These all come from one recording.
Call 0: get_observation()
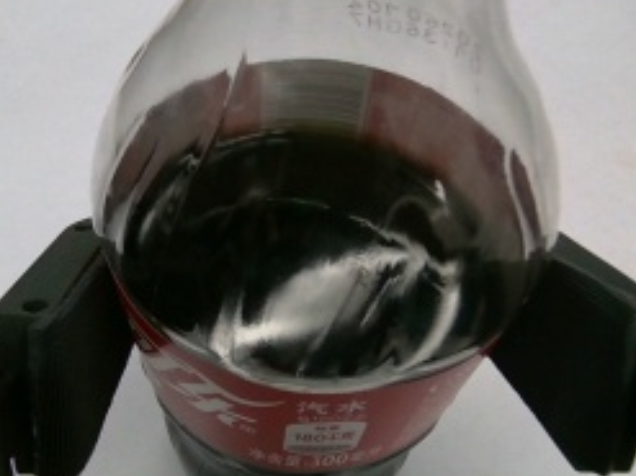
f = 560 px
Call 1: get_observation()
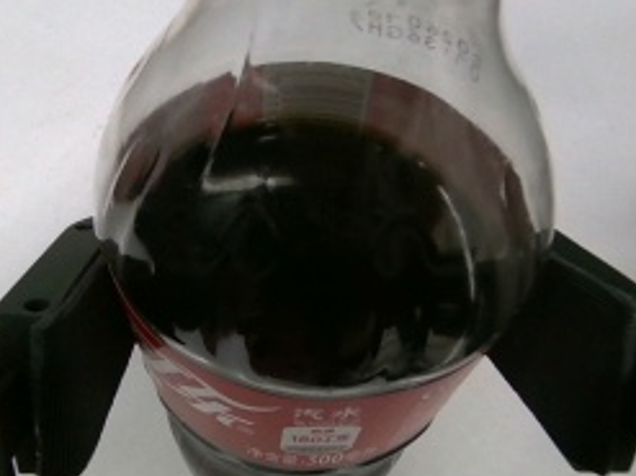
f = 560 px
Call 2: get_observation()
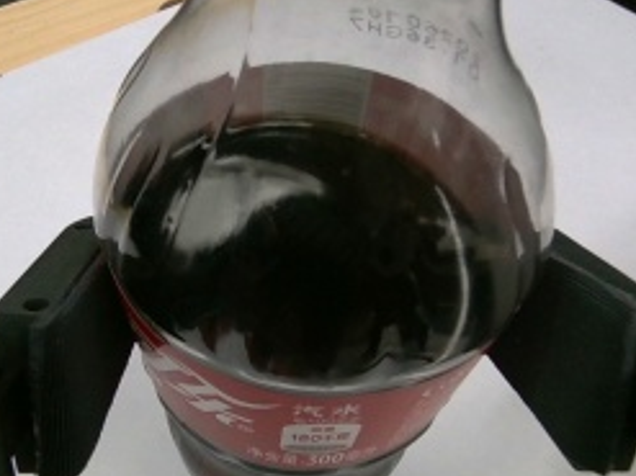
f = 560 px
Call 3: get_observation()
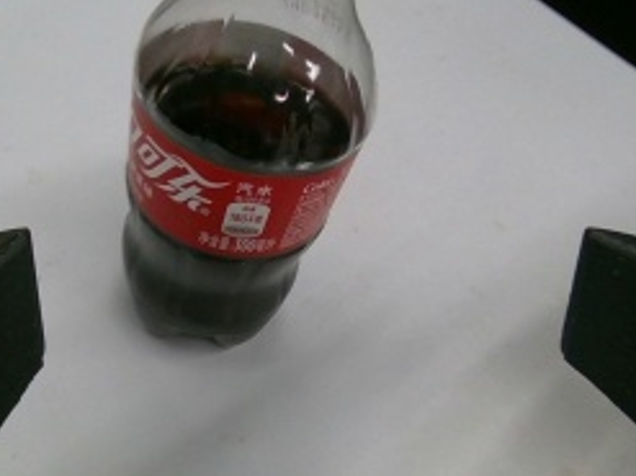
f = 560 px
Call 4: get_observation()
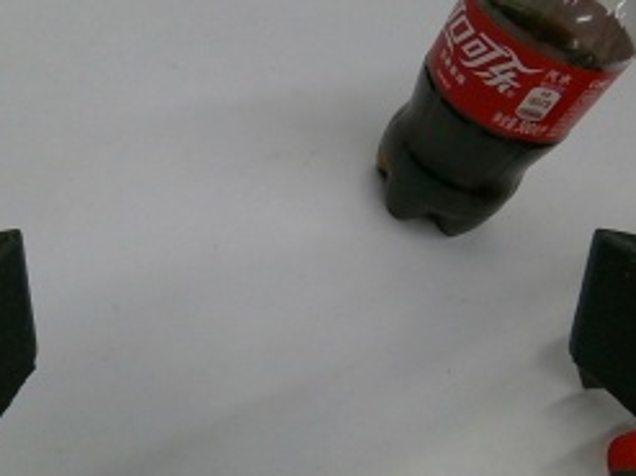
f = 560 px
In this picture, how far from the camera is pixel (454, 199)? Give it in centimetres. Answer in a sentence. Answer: Pixel (454, 199) lies at roughly 23.9 cm from the camera.
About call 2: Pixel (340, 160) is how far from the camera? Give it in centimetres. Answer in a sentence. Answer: Pixel (340, 160) appears at a camera distance of 6.6 cm.
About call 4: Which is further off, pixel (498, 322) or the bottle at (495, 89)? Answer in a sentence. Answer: For pixel (498, 322) versus the bottle at (495, 89), the deeper object is pixel (498, 322).
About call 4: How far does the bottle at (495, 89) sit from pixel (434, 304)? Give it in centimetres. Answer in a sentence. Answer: distance from pixel (434, 304) to the bottle at (495, 89) is roughly 9.0 cm
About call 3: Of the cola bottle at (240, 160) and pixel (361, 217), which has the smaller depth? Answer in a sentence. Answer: Of the two, the cola bottle at (240, 160) and pixel (361, 217), the one nearest the camera is the cola bottle at (240, 160).
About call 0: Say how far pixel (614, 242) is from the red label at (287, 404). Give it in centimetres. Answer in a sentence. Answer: The 3D distance between pixel (614, 242) and the red label at (287, 404) comes to 18.5 cm.
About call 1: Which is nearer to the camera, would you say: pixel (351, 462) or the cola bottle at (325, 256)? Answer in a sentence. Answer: Pixel (351, 462) and the cola bottle at (325, 256) differ in depth, and the closer of them is the cola bottle at (325, 256).
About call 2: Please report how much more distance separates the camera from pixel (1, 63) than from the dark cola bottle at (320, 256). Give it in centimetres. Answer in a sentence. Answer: How much farther pixel (1, 63) is than the dark cola bottle at (320, 256) from the camera: 27.4 cm.
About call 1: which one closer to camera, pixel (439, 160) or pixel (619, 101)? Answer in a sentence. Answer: Of the two, pixel (439, 160) and pixel (619, 101), the one nearest the camera is pixel (439, 160).
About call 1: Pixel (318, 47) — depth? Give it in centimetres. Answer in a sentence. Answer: Seen from the camera, pixel (318, 47) lies at a depth of 6.3 cm.
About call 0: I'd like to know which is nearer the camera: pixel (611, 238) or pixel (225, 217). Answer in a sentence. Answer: Of pixel (611, 238) and pixel (225, 217), the shallower in depth is pixel (225, 217).
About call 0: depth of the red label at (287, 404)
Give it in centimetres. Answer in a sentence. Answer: The scene depth at the red label at (287, 404) is 7.0 cm.
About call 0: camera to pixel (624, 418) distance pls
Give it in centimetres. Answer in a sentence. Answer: The image puts pixel (624, 418) at a depth of 8.0 cm.
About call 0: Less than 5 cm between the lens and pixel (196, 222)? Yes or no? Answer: No.
